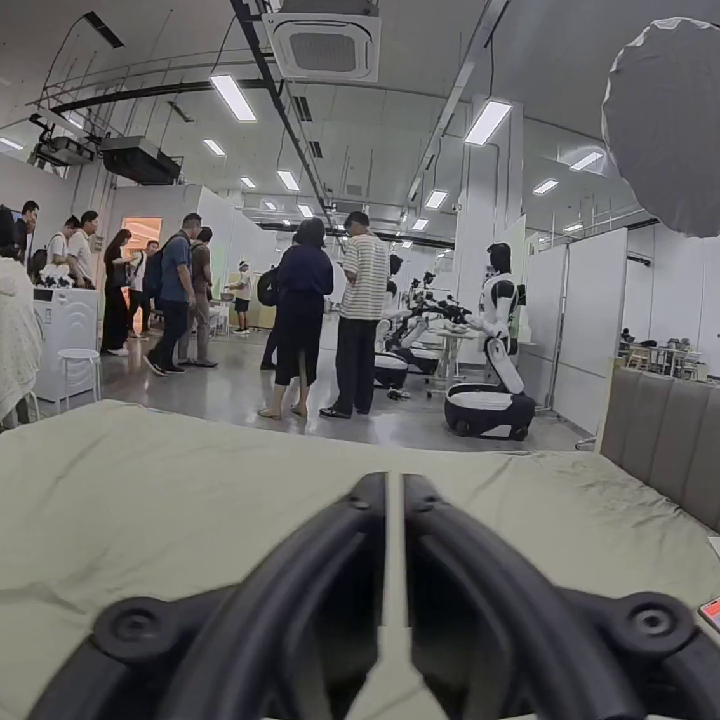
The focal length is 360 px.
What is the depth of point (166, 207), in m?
6.50
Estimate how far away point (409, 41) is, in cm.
458.3
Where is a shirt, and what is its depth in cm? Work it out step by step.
Position in the image: (368, 256)
Opposite edges: (364, 319), (367, 233)
Size in the image = √((367 - 364)² + (319 - 233)²) = 86 px
True size ≈ 75.8 cm
Depth = focal length × true size / size in the image = 360 × 75.8 / 86 = 317.3 cm
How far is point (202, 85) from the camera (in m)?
3.83
